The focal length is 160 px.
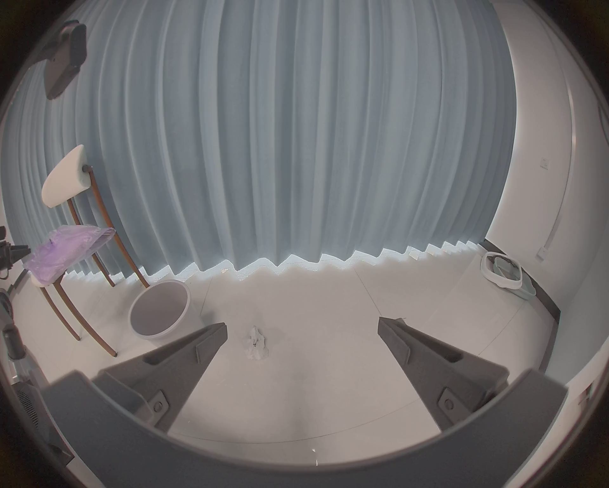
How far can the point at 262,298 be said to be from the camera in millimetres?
723

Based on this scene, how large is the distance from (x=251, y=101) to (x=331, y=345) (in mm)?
948

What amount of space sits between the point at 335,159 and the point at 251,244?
56.1 cm

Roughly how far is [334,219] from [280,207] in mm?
262

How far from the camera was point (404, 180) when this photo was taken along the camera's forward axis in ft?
2.224

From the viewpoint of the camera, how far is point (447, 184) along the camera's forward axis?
2.191ft

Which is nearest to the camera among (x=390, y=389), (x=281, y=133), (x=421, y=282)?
(x=390, y=389)

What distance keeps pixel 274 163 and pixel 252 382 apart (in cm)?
75.6

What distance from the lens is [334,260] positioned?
964 mm

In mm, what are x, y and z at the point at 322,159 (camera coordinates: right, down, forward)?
(67, -325, 580)

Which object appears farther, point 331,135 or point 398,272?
point 398,272

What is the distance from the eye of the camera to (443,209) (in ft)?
2.539

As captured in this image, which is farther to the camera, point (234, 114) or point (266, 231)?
point (266, 231)

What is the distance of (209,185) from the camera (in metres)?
0.621

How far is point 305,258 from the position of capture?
912mm

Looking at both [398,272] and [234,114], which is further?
[398,272]

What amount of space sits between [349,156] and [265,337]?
783mm

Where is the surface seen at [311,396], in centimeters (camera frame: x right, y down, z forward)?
(2.0, 45.7, 39.6)

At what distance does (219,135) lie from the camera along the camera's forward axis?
48.5 cm

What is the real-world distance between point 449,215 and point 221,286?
4.456 feet

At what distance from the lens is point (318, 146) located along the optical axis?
55.3 centimetres

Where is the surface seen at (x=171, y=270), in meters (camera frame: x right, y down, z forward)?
(-0.733, 0.136, 0.751)

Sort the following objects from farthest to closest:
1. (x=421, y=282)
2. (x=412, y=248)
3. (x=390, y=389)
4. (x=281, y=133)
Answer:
(x=412, y=248) > (x=421, y=282) > (x=281, y=133) > (x=390, y=389)
